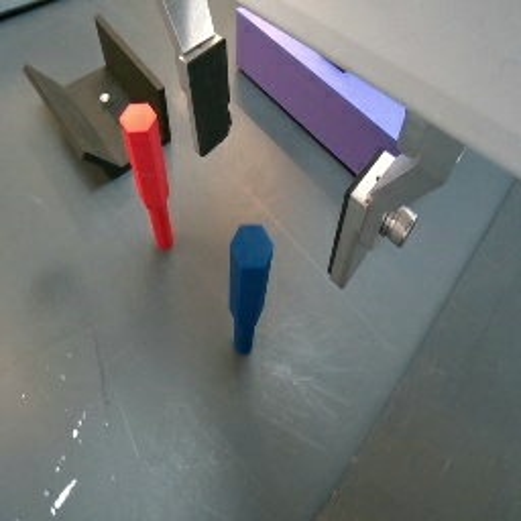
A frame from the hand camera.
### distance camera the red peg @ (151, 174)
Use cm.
21.5 centimeters.

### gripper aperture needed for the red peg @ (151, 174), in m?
0.020 meters.

